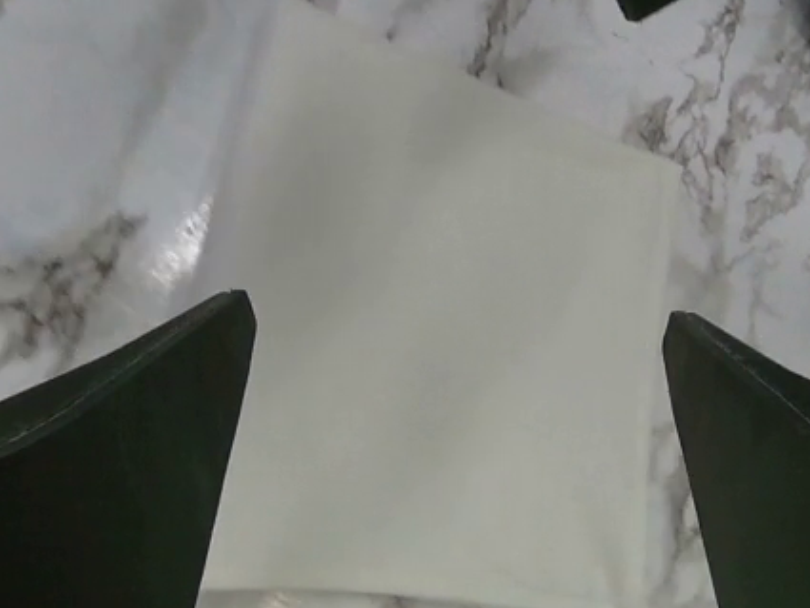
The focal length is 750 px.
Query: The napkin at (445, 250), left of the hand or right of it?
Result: left
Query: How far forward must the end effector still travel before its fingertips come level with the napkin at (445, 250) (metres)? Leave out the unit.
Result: 0.150
